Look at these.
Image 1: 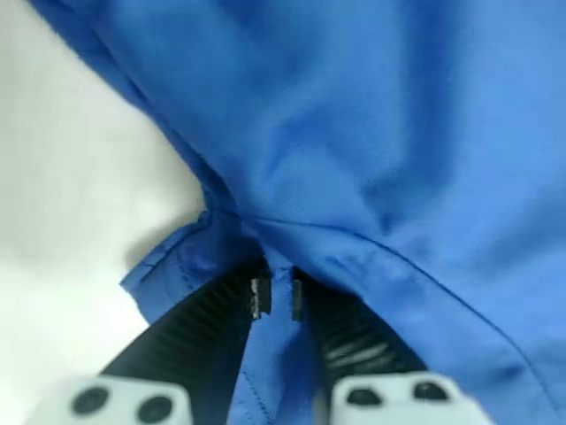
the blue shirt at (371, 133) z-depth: 9.9 cm
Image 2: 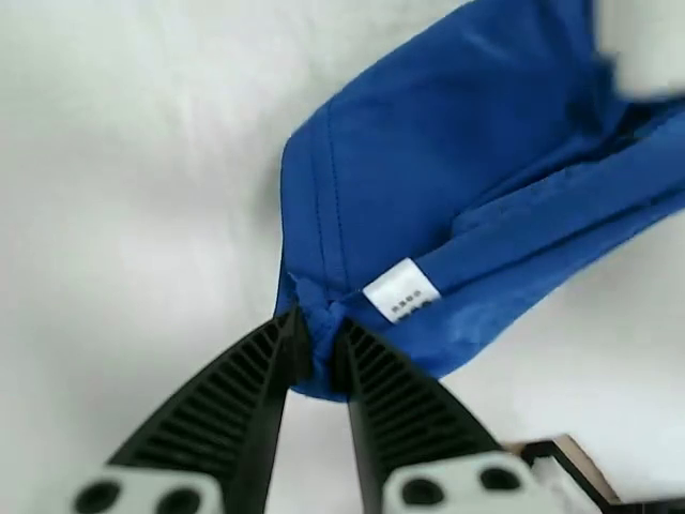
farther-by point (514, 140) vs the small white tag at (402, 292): 2.4 cm
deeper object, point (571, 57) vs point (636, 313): point (636, 313)
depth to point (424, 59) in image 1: 9.0 cm
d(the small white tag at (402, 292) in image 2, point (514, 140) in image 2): 7.0 cm
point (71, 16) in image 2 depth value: 18.6 cm
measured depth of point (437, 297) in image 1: 11.4 cm
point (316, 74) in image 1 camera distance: 9.1 cm
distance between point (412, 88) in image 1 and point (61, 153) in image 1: 9.2 cm
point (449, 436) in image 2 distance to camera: 8.6 cm
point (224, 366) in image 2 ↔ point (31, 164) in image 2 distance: 16.0 cm
